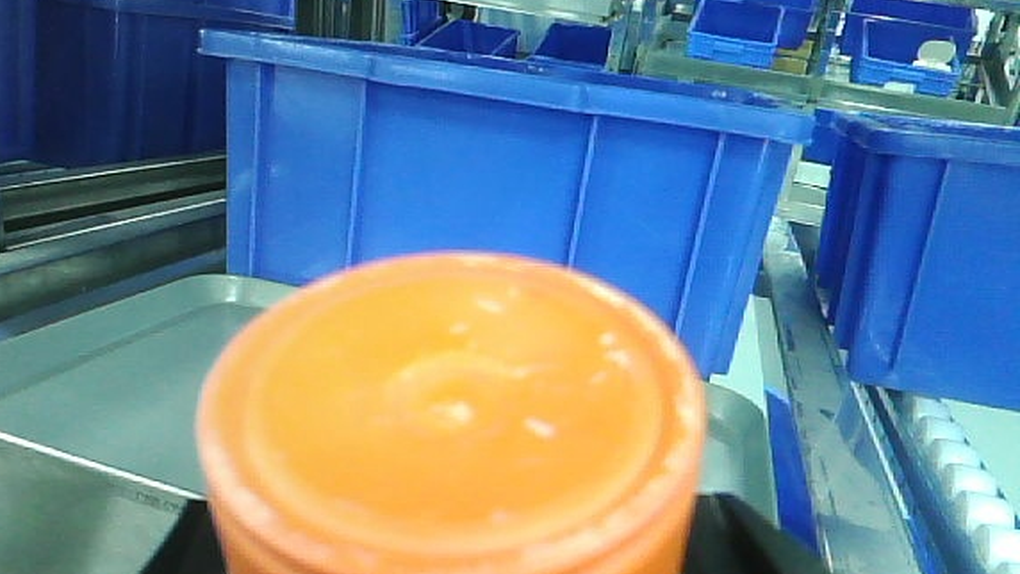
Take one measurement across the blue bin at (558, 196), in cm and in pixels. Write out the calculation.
Real span ≈ 32.2 cm
Edge pixels: (228, 126), (762, 240)
Span in the image = sqrt((762 - 228)^2 + (240 - 126)^2) = 546 px
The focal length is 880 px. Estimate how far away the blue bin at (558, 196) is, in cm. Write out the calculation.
Distance = focal length * real span / span in the image = 880 * 32.2 / 546 = 51.9 cm
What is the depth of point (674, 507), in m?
0.08
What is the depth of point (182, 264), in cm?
66.2
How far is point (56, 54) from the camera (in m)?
0.81
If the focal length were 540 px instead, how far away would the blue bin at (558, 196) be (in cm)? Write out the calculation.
Distance = focal length * real span / span in the image = 540 * 32.2 / 546 = 31.8 cm
